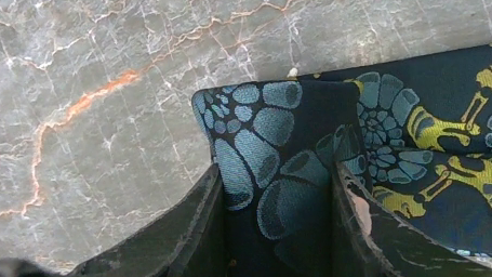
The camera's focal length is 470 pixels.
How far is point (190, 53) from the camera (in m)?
0.21
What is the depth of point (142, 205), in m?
0.23
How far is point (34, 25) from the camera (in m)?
0.25
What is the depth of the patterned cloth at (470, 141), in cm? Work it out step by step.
Real span ≈ 7.1 cm
Opposite edges: (457, 51), (488, 255)
Span in pixels = sqrt((488 - 457)^2 + (255 - 51)^2) = 206 px
Depth = focal length * real span / span in pixels = 470 * 7.1 / 206 = 16.2 cm
